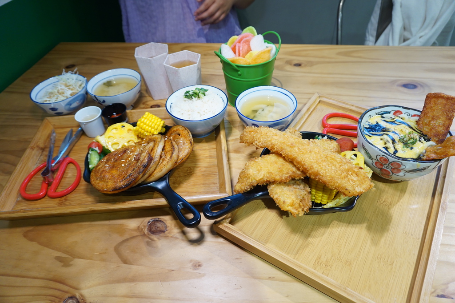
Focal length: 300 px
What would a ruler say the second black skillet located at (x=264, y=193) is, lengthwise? 24.1 centimetres
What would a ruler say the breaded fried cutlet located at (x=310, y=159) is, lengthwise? 22.2 centimetres
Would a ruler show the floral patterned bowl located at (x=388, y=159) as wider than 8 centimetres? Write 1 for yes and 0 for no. 1
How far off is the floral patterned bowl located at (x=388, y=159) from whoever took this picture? 47.2 centimetres
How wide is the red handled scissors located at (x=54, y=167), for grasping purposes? 7.9 centimetres
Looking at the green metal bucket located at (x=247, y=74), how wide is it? 11.9 centimetres
